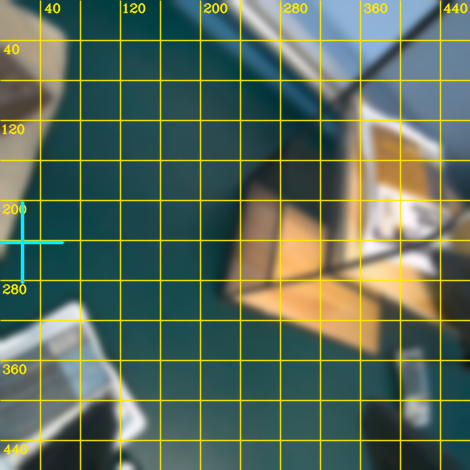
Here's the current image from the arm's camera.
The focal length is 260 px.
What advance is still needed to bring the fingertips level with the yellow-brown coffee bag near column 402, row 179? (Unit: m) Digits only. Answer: 0.132
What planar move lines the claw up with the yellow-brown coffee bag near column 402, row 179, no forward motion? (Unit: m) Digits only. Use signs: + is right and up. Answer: +0.120, +0.043
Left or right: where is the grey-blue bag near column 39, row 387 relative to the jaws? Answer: left
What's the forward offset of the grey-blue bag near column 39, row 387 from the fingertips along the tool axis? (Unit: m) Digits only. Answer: 0.074
